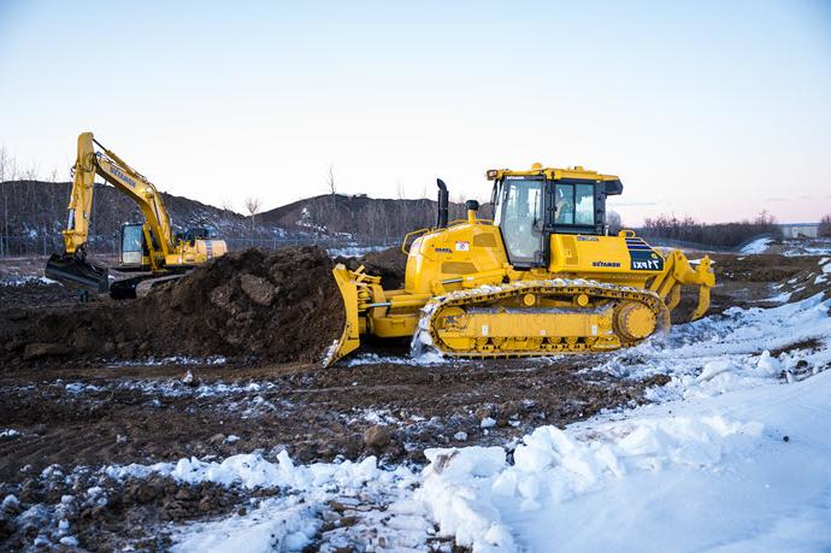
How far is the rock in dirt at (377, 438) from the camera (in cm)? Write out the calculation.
Opposite edges: (363, 436), (391, 436)
Physical size ≈ 21.5 cm
Size in the image = 391 - 363 = 28 px
Focal length ≈ 630 px
Distance = focal length × physical size / size in the image = 630 × 21.5 / 28 = 483.8 cm
